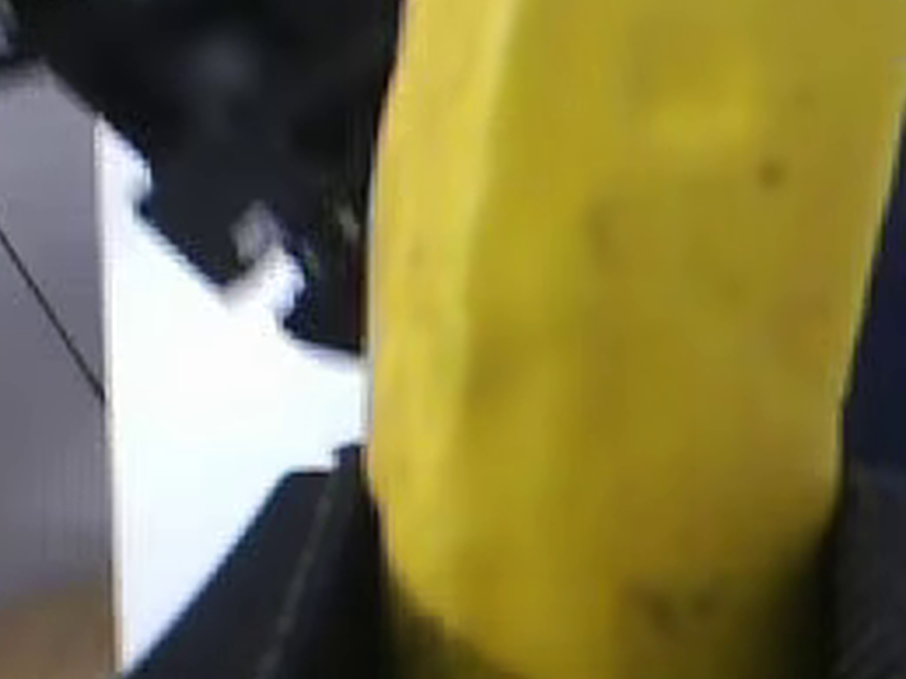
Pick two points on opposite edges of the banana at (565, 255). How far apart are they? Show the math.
Real size ~ 3.1 cm
Edges: (377, 231), (863, 294)
Size in the image = sqrt((863 - 377)**2 + (294 - 231)**2) = 490 px
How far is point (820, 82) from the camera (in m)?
0.098
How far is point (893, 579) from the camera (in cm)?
9.7
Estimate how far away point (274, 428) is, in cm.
60.8
